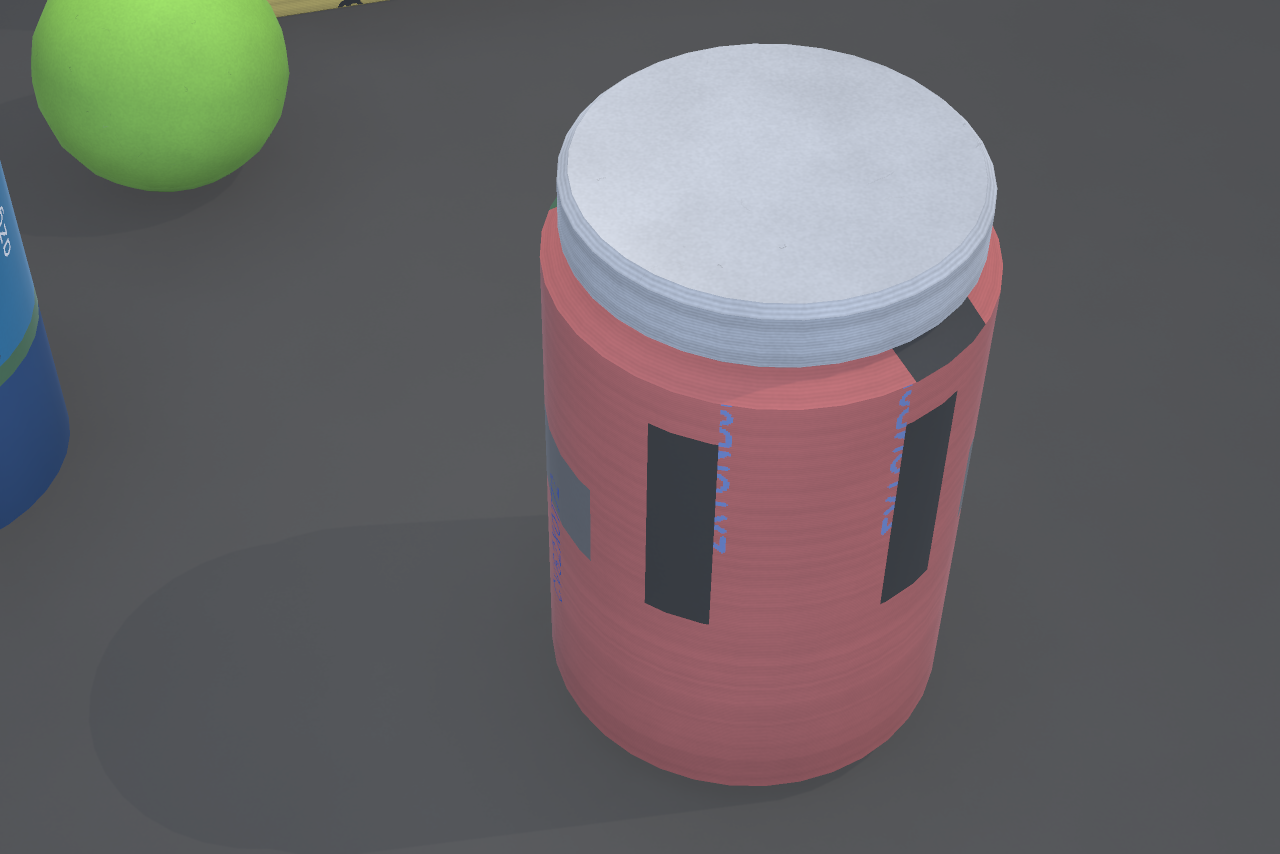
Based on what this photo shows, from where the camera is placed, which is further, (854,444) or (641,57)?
(641,57)

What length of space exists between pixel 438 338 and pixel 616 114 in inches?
6.79

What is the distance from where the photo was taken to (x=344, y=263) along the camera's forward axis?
563 mm

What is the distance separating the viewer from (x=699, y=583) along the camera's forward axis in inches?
15.32

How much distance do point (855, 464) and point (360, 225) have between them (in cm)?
24.8

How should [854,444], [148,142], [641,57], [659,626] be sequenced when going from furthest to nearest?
[641,57] → [148,142] → [659,626] → [854,444]

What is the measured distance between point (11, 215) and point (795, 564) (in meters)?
0.206

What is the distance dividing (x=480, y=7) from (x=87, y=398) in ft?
0.668

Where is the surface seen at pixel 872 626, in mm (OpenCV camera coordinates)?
(47, 40, 405)

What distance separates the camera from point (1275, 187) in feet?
1.938

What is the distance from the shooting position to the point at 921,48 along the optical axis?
2.096 feet

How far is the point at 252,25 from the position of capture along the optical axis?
1.817 ft

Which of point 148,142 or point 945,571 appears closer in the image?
point 945,571

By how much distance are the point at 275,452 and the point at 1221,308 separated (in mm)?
258

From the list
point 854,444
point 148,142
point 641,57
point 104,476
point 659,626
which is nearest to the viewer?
point 854,444

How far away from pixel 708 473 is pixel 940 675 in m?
0.121

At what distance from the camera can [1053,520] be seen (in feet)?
1.631

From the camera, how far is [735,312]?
0.344 m

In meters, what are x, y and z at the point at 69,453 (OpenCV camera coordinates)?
(-0.144, 0.007, 0.510)

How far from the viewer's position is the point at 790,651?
0.402m

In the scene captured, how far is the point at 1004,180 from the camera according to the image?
23.30 inches

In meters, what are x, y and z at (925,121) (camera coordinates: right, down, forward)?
(0.054, -0.057, 0.379)

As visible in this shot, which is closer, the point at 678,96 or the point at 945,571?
the point at 678,96
